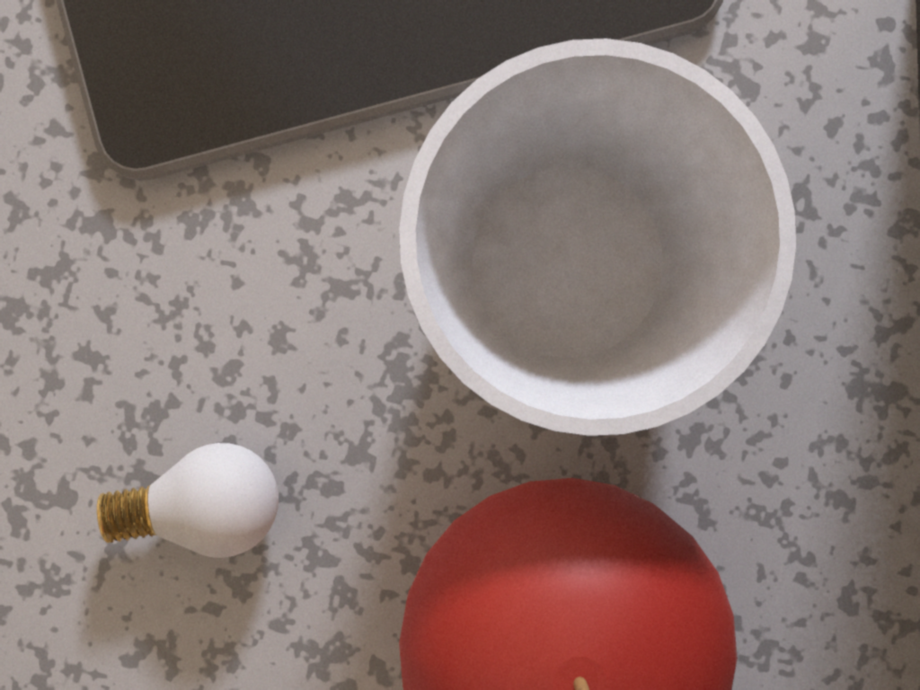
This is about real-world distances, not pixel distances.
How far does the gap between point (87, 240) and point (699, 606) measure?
16.7 centimetres

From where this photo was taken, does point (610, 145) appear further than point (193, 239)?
No

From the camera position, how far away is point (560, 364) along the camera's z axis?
1.028 feet

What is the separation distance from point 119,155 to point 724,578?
0.17m

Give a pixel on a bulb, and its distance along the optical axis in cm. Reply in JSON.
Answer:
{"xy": [199, 503], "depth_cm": 30.2}

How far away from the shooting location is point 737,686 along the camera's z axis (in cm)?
32.8

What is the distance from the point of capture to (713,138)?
26.6 centimetres

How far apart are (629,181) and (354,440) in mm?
89

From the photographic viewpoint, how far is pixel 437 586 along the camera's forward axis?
278mm

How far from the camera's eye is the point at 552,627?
263mm

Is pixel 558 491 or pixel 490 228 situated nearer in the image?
pixel 558 491

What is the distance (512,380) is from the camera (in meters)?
0.27

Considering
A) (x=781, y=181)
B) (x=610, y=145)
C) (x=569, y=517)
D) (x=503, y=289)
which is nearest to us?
(x=781, y=181)

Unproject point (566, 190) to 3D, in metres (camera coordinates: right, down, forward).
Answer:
(0.025, -0.036, 0.324)

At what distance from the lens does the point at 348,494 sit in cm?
32.8

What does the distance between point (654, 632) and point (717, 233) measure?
3.27 inches

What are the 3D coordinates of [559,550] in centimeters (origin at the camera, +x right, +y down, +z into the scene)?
(2.0, 4.0, 26.9)

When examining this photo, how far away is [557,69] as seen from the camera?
0.26m
